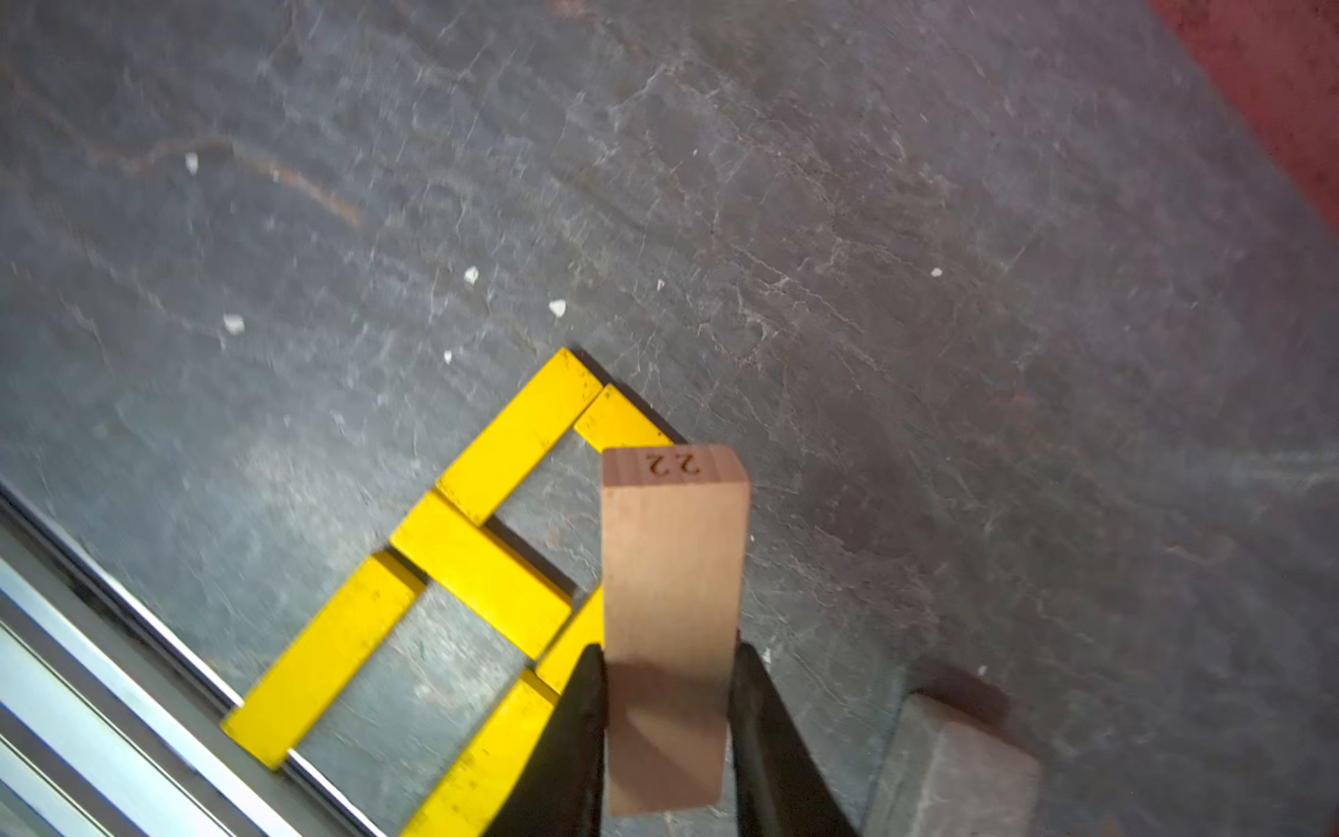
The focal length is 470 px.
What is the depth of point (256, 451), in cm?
23.1
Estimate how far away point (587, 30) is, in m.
0.281
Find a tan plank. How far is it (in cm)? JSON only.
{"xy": [674, 580], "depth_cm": 8.3}
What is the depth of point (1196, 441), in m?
0.331
